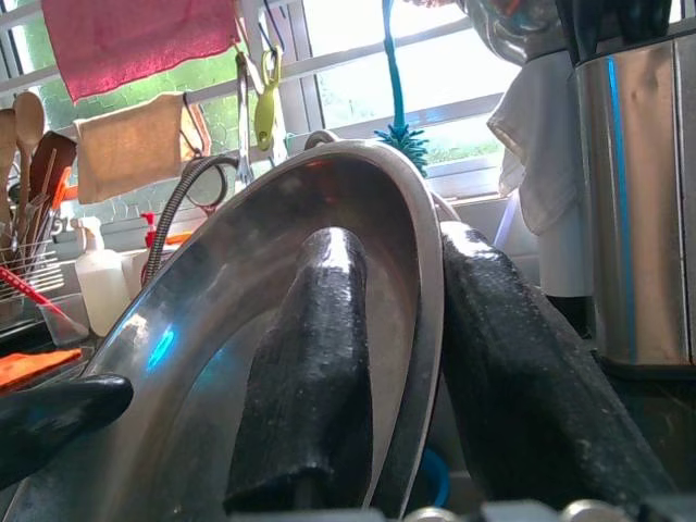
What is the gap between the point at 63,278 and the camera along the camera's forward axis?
75.9 centimetres

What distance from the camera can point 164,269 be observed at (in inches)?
9.18

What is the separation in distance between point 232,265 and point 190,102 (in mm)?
515

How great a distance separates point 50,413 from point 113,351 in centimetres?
6.5

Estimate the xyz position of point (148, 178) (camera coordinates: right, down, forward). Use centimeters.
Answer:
(-31.7, -12.0, 69.5)

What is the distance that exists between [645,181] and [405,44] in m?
0.34

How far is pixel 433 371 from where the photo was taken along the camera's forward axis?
0.224ft

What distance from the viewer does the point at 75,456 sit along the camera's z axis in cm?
18.4

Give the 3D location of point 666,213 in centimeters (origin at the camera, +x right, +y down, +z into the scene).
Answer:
(21.2, -2.6, 28.3)

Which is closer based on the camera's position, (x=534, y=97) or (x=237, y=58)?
(x=534, y=97)

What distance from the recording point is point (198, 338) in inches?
8.81

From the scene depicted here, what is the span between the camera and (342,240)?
0.279 feet

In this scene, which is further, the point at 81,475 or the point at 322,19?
the point at 322,19

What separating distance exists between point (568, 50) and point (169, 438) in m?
0.38

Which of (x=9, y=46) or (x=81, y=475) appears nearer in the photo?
(x=81, y=475)

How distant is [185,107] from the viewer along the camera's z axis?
656 mm

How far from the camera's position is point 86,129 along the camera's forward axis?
70.8 centimetres
